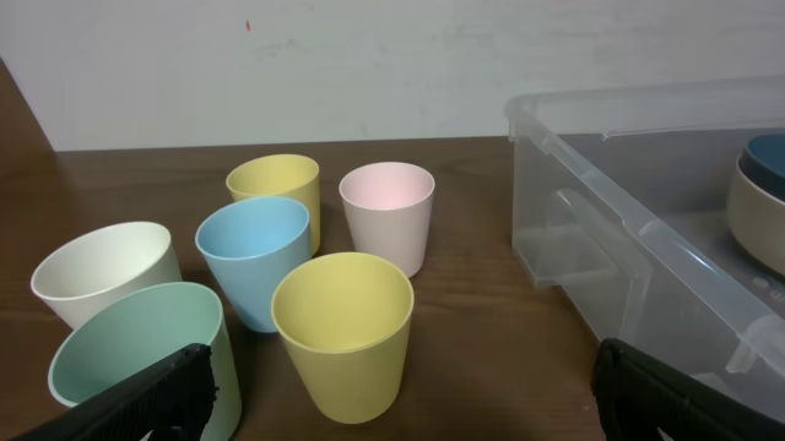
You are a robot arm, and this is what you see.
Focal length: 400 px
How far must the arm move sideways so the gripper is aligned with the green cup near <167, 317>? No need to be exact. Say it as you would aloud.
Left by one hundred thirty-three millimetres
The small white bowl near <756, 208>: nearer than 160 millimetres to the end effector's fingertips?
No
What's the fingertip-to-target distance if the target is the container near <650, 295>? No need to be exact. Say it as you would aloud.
One hundred sixty-three millimetres
